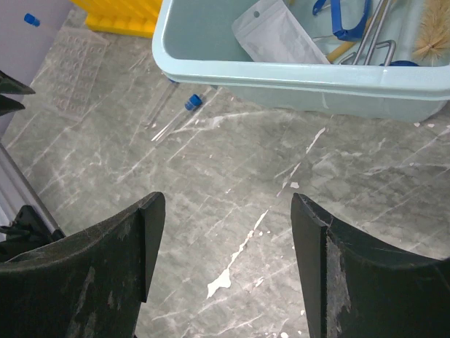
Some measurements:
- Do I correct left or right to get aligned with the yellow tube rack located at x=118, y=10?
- Left.
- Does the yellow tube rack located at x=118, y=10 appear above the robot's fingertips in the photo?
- Yes.
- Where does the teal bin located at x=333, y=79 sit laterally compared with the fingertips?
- Right 5.5 centimeters.
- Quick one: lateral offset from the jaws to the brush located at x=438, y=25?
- Right 15.1 centimeters.
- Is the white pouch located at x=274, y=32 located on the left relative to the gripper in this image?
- No.
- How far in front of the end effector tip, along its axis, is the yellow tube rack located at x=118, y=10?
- About 37.2 centimeters.
